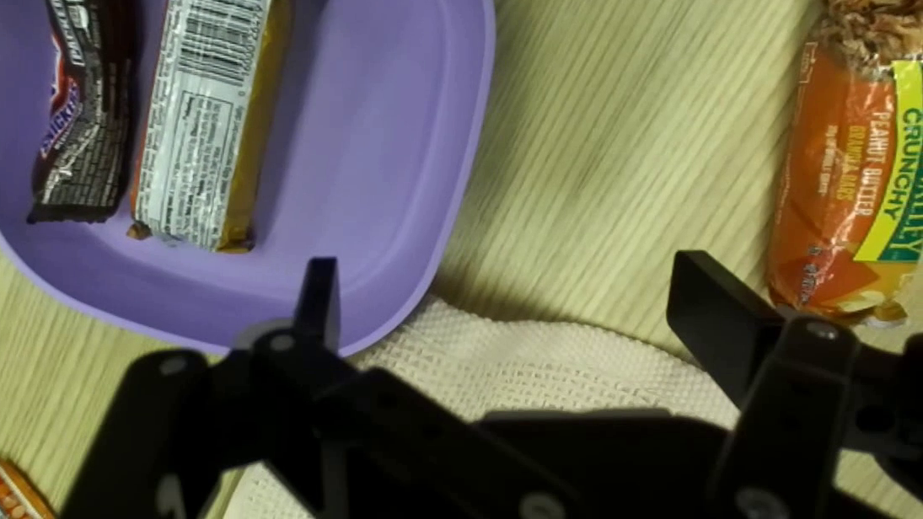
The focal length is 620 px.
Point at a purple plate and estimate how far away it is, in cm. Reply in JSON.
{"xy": [384, 124], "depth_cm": 24.0}
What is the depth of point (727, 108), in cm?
22.7
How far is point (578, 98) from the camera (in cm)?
23.2
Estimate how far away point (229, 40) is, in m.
0.210
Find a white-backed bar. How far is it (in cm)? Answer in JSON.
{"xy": [206, 97], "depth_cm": 21.5}
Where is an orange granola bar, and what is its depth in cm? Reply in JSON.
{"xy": [846, 183], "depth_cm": 20.3}
